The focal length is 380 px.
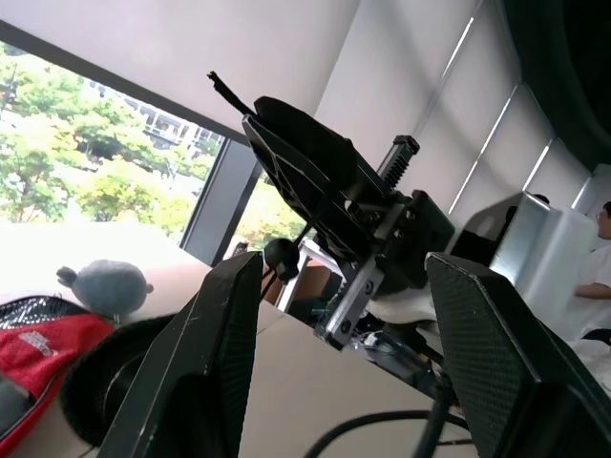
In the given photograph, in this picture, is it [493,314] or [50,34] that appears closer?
[493,314]

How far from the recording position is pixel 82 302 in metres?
0.410

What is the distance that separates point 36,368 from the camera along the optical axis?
0.294m

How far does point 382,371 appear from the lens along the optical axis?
1.975ft

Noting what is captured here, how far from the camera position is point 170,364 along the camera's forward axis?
62 millimetres

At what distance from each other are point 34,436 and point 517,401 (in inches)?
13.34

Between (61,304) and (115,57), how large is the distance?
0.441 m

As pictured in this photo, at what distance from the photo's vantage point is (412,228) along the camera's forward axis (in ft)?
0.491

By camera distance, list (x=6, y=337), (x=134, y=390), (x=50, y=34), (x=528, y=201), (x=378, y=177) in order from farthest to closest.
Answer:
(x=50, y=34), (x=6, y=337), (x=378, y=177), (x=528, y=201), (x=134, y=390)

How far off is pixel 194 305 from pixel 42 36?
26.00 inches

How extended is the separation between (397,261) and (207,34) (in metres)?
0.742

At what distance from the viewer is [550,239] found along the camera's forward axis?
0.381ft

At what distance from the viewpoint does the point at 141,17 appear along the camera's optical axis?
63.5cm

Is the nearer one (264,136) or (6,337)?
(264,136)

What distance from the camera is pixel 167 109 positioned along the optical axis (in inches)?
28.09

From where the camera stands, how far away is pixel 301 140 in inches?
5.41

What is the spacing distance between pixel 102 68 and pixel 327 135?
62.2 cm

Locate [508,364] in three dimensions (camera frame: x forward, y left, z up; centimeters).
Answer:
(6.4, -3.4, -2.3)

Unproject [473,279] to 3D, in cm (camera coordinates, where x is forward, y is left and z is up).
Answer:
(7.8, -3.4, -1.1)

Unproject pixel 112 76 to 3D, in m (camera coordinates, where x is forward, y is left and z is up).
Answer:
(0.610, 0.320, 0.249)

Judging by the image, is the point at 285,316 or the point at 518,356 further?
the point at 285,316

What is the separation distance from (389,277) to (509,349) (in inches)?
3.73

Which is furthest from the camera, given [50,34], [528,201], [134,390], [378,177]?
[50,34]
